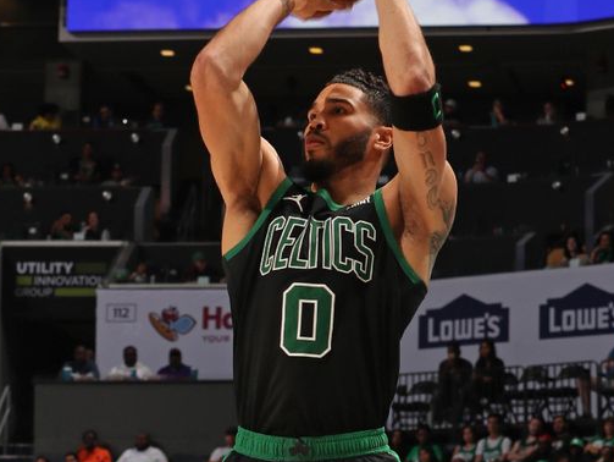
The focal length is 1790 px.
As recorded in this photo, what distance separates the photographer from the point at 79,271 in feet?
101

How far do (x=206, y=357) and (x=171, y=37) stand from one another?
7.93 m

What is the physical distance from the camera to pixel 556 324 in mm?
26356

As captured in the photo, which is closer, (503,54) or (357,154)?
(357,154)

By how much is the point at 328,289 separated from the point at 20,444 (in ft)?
79.4

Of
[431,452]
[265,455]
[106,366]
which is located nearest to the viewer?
[265,455]

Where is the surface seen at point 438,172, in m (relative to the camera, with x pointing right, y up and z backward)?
(0.41, 0.18, -5.55)

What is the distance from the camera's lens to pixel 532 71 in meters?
35.5

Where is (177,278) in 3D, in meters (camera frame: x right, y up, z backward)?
(-2.14, -0.78, -29.54)

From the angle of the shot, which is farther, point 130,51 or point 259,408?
point 130,51

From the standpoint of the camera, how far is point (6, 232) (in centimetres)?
3180

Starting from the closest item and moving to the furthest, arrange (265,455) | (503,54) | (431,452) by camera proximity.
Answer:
(265,455) → (431,452) → (503,54)

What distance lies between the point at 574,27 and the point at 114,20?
28.4ft

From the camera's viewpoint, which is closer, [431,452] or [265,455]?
[265,455]

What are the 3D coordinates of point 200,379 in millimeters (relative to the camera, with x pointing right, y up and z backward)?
(-1646, -2298, -27670)

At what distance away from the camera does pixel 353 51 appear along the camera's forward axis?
34645 mm

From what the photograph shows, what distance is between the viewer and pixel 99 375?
28041mm

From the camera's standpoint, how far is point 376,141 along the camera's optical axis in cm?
584

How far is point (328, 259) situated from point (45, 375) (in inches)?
1086

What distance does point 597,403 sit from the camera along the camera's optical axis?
2461cm

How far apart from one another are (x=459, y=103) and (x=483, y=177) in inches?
264

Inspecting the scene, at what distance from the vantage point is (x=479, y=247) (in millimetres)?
28774

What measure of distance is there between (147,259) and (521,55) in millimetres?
8828
